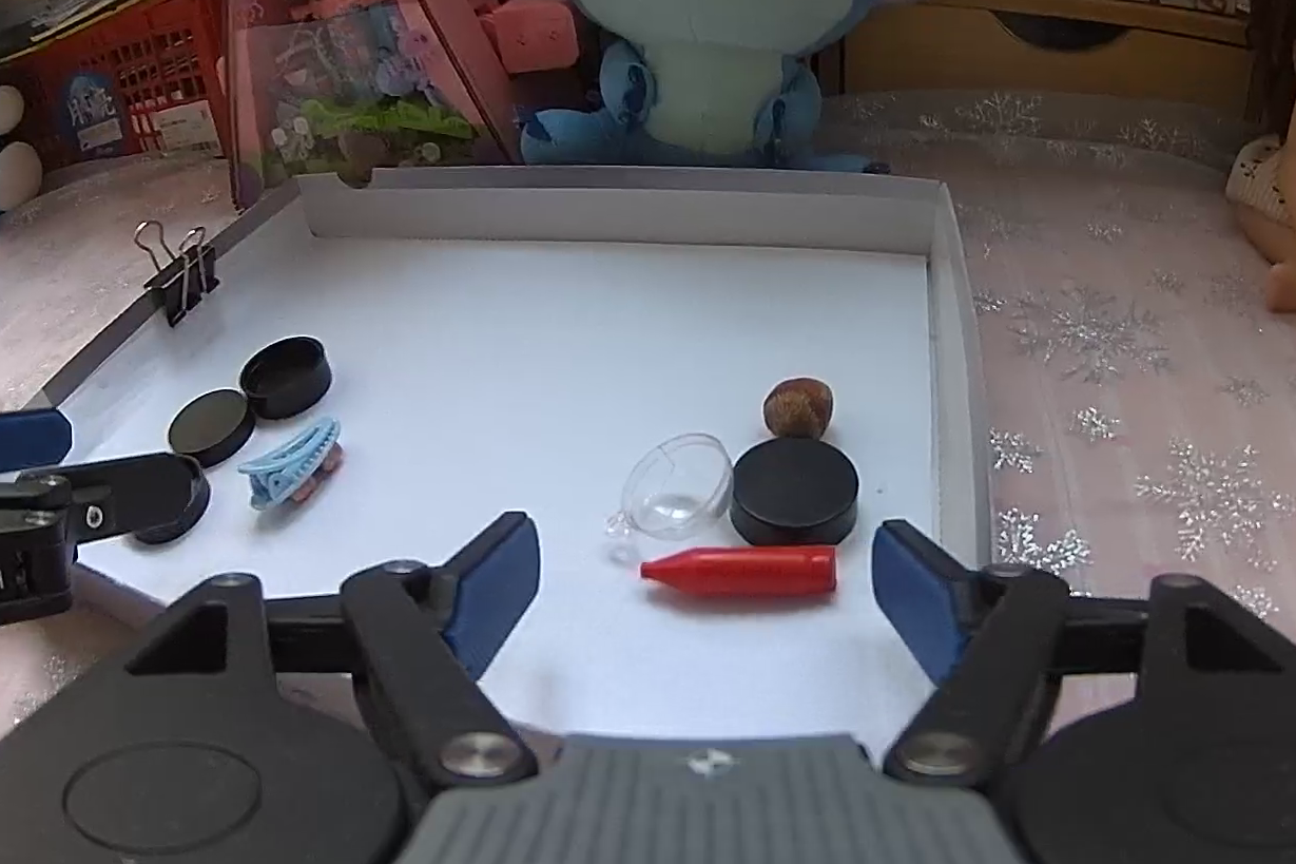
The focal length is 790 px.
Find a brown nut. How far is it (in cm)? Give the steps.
Pixel: (801, 407)
Opposite edges: (763, 405), (832, 409)
Span in the image = √((832 - 763)² + (409 - 405)²) = 69 px
True span ≈ 1.9 cm
Depth = focal length × true span / span in the image = 790 × 1.9 / 69 = 21.8 cm
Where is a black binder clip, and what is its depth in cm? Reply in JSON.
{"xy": [186, 274], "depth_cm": 27.2}
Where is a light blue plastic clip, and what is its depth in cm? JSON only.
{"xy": [291, 465], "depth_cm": 20.4}
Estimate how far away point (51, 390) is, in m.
0.207
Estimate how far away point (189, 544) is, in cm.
19.4
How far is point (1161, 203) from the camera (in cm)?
33.0
